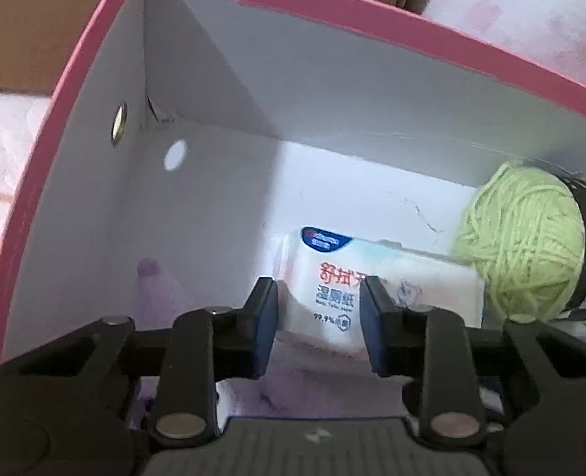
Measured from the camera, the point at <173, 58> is 7.1 inches away.
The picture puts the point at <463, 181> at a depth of 9.9 inches.
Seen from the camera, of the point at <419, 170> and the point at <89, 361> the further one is the point at <419, 170>.
